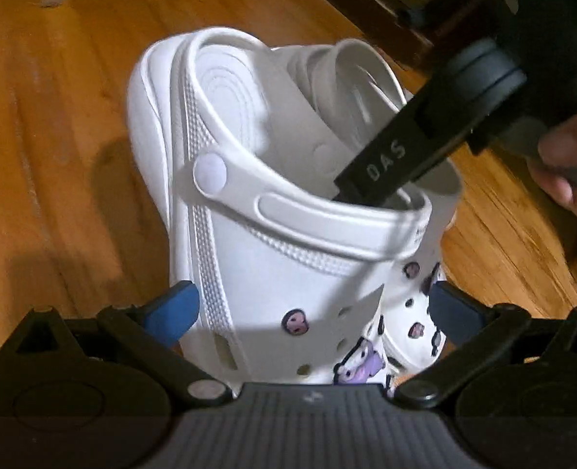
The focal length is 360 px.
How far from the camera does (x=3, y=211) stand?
0.963 ft

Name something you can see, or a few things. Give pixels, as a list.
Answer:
- clogs (288, 210)

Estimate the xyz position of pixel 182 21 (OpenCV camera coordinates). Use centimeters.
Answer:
(-19.1, -36.3, 52.9)

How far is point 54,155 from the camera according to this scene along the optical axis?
1.127 feet

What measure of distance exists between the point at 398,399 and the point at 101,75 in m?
0.52

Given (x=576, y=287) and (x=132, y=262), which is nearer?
(x=132, y=262)

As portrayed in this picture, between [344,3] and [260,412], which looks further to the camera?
[344,3]

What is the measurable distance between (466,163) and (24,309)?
681mm

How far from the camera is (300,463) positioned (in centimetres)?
4.5

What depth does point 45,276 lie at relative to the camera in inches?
11.32

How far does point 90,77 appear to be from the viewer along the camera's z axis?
0.41 meters

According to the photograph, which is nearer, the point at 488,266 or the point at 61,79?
the point at 61,79

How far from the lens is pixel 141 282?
323 millimetres

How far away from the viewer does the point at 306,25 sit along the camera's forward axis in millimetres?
645

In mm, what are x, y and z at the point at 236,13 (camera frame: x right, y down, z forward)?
(-106, -415, 590)

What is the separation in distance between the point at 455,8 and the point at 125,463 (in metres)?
0.86

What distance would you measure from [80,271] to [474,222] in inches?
21.24

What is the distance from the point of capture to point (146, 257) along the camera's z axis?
13.22 inches
